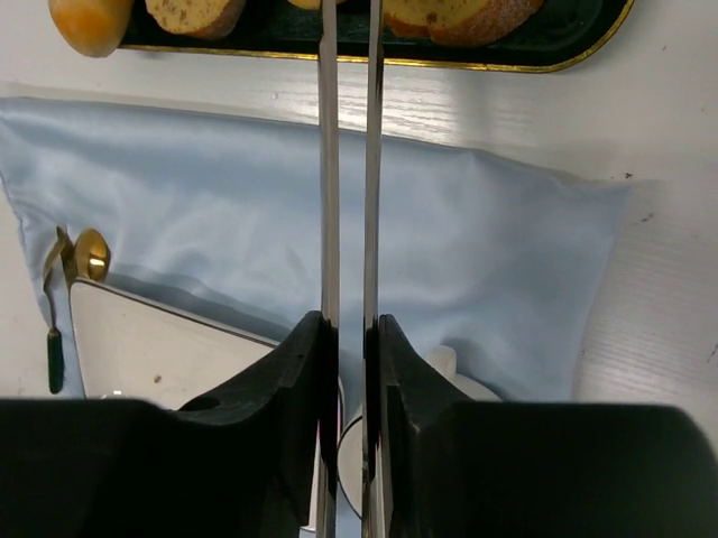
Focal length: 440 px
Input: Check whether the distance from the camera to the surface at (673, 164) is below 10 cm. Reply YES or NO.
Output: NO
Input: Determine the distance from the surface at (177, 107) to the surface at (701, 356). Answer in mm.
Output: 328 mm
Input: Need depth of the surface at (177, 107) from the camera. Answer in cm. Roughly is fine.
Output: 28 cm
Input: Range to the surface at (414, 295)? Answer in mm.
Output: 240 mm
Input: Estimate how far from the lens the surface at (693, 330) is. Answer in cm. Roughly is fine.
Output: 21 cm
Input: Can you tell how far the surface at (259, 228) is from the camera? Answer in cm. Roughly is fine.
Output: 28 cm
